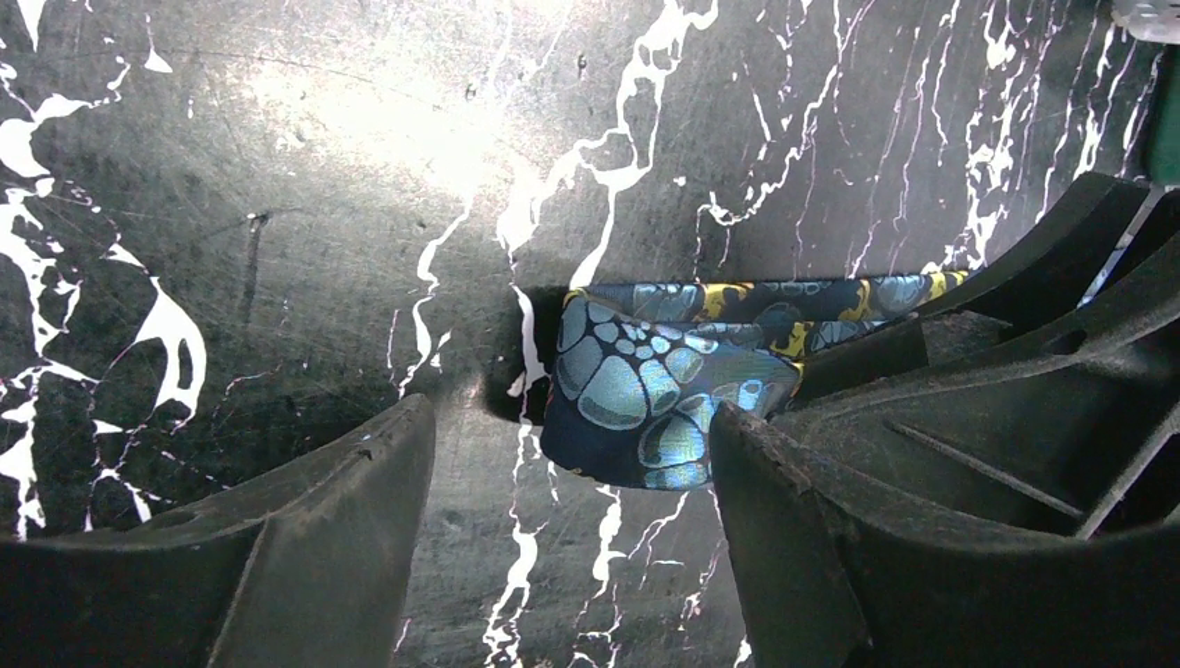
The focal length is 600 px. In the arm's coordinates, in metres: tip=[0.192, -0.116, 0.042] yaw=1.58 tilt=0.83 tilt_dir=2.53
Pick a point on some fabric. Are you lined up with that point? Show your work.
Fabric: at (674, 348)
Where the gripper would land if lowered straight down: (554, 402)
Offset right in the image ~ 0.024 m
Offset up in the image ~ 0.015 m
Image right, in the arm's axes = (cos(yaw), sin(yaw)) = (cos(1.58), sin(1.58)) = (-0.009, 1.000)
Image up, in the arm's axes = (-sin(yaw), cos(yaw)) = (-1.000, -0.009)
Move = offset right * image right + offset up * image up = 0.024 * (-0.009, 1.000) + 0.015 * (-1.000, -0.009) = (-0.015, 0.024) m
New position = tip + move = (0.192, -0.116) + (-0.015, 0.024) = (0.177, -0.092) m
Distance to move = sqrt((-0.015)**2 + 0.024**2) = 0.028 m
Lined up (within 0.02 m)? 0.028 >= 0.02, so no
